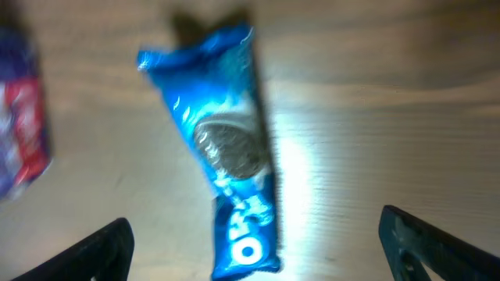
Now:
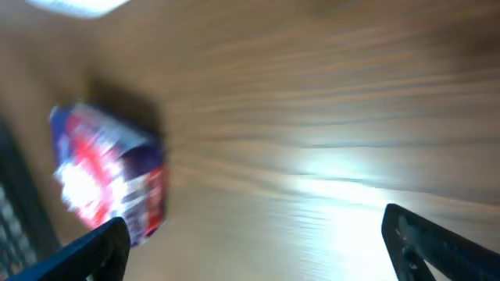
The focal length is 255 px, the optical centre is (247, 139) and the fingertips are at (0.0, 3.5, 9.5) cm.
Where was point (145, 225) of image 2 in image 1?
[17, 167]
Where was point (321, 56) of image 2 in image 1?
out of view
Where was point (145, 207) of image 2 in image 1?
[12, 140]
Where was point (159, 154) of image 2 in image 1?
[27, 60]
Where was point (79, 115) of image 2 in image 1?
out of view
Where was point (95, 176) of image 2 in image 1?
out of view
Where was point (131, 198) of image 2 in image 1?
out of view
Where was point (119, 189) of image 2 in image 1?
out of view
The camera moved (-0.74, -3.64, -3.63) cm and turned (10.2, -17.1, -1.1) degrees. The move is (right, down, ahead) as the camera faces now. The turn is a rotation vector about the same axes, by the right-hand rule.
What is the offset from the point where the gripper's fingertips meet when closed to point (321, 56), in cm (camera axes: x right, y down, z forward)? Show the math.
Same point in image 1: out of view, so can't triangulate
Depth by eye: about 15.9 cm
Right of the camera = (x - centre x) * depth / focal length = (321 - 247) * 15.9 / 255 = 4.6 cm
Down from the camera = (y - centre y) * depth / focal length = (56 - 139) * 15.9 / 255 = -5.2 cm
Offset = (right, down, depth) - fingertips = (4.6, -5.2, 15.9) - (0.0, 3.5, 9.5) = (4.6, -8.7, 6.4) cm
If I closed now, would that point be between the fingertips? no
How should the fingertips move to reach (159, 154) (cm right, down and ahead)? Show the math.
Same point in image 1: (27, 60)
Lens distortion: small
Corrected for the turn = (27, 60) rotated by (-10.2, 17.1, 1.1) degrees = (141, 114)
Shift in y = 114 - 154 = -40 px
Pixels from centre = 114 - 139 = -25 px
Depth = (focal length * move down - pixels from centre * move ahead) / shift = (255 * (-3.64) - (-25) * (-3.63)) / (-40) = (-928.2 - 90.75) / (-40) = -1018.95 / (-40) = 25.5 cm
Right of the camera = (x - centre x) * depth / focal length = (159 - 247) * 25.5 / 255 = -8.8 cm
Down from the camera = (y - centre y) * depth / focal length = (154 - 139) * 25.5 / 255 = 1.5 cm
Offset = (right, down, depth) - fingertips = (-8.8, 1.5, 25.5) - (0.0, 3.5, 9.5) = (-8.8, -2.0, 16.0) cm
If I closed now, would that point be between the fingertips? no
